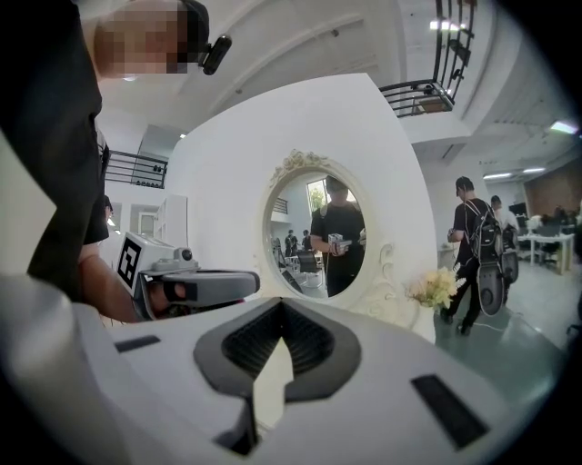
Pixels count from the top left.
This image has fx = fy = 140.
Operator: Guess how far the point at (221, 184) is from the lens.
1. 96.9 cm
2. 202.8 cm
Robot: 1
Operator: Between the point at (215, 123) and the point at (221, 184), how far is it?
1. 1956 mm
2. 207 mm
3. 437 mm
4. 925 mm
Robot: 4
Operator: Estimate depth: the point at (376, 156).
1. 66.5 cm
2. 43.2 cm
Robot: 2
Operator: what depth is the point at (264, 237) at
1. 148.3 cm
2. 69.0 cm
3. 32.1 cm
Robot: 2
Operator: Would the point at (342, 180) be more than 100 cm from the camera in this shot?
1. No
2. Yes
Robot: 1
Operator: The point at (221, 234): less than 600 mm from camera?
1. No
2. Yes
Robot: 1
